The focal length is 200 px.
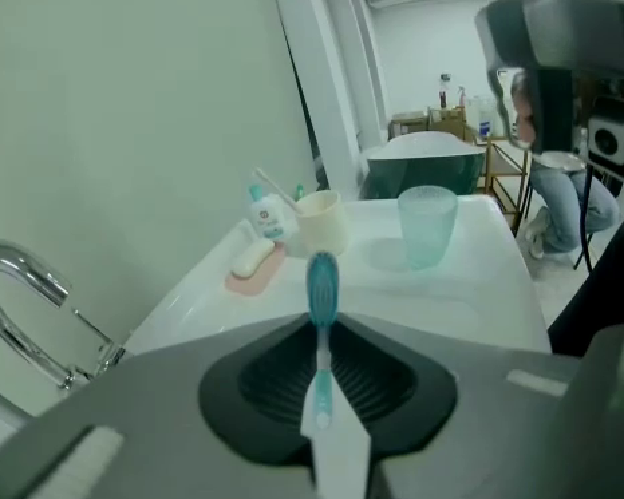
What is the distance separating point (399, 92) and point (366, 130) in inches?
80.25

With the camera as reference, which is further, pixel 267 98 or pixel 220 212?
pixel 267 98

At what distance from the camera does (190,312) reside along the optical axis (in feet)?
1.05

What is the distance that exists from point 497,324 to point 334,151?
1.21m

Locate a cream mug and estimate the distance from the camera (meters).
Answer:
[319, 220], 0.301 meters

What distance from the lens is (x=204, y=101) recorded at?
19.14 inches

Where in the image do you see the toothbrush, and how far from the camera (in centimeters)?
(322,304), 10.2 centimeters

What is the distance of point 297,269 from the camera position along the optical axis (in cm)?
35.4

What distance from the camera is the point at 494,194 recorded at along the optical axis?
118.6cm

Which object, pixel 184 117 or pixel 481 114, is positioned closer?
pixel 184 117

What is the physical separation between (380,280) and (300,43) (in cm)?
124.3

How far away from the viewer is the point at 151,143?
388 mm

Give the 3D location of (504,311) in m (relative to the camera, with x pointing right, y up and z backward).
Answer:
(0.223, -0.082, -0.181)

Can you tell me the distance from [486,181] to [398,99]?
3.01m

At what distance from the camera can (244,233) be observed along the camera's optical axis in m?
0.42

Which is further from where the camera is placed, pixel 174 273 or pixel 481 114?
pixel 481 114

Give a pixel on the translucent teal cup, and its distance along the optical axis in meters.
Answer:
(427, 225), 0.221 meters

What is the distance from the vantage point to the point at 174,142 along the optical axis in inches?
17.37

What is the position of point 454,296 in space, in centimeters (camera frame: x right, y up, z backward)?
(17.9, -6.5, -22.3)

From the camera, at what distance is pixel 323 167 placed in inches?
52.84
